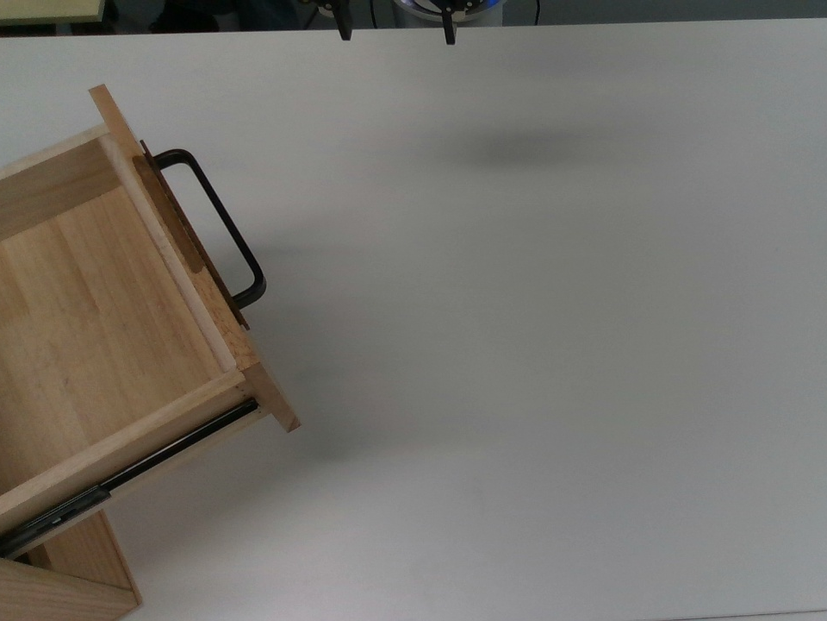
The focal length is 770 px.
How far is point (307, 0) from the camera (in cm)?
63.4
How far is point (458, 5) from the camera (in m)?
0.63
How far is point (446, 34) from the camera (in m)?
0.66
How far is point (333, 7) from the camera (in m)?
0.64
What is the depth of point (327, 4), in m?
0.63
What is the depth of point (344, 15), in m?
0.65
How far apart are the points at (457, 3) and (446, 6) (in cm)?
1.0
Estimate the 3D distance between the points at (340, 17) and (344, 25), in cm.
0.9
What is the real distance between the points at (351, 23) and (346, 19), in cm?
1.6
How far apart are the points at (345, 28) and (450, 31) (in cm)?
9.1
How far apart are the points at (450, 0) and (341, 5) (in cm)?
9.5
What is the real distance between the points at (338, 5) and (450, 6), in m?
0.10
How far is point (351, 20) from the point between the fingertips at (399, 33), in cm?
4.3
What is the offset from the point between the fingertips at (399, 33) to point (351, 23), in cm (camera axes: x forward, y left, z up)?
0.1, 4.3, 0.9
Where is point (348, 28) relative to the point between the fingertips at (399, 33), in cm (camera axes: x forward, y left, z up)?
-0.6, 4.4, 0.2
